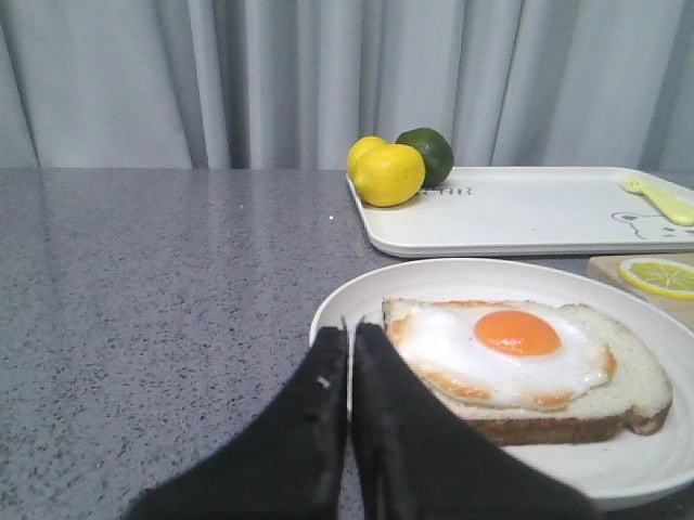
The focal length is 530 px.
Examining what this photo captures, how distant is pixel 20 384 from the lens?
0.885 feet

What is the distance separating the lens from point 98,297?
0.359m

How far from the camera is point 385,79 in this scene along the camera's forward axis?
0.714 metres

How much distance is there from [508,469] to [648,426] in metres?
0.211

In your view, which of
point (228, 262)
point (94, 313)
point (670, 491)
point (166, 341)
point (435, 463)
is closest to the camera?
point (435, 463)

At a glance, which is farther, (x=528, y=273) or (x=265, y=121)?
(x=265, y=121)

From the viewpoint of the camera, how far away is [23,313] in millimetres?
337

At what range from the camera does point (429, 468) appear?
2.52 inches

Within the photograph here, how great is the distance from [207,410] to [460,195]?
0.408 meters

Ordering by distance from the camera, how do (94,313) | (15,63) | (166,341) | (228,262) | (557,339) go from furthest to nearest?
(15,63) > (228,262) > (94,313) > (166,341) > (557,339)

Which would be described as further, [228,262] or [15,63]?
[15,63]

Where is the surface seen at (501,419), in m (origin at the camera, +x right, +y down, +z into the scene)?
(0.065, 0.078, 0.226)

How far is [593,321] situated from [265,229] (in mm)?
291

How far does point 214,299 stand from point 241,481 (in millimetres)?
306

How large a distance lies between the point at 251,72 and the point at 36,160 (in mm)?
295

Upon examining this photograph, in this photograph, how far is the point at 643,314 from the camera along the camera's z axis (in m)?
0.299

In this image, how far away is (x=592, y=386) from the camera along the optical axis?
0.799 feet

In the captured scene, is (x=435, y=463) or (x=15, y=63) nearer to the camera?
(x=435, y=463)

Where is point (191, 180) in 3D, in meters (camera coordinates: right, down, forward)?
(-0.188, -0.067, 0.640)

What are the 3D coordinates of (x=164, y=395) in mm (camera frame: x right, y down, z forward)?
(-90, 79, 262)

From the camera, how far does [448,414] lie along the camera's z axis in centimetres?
7.9

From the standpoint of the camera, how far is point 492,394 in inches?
9.16

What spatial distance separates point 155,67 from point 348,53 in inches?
9.27
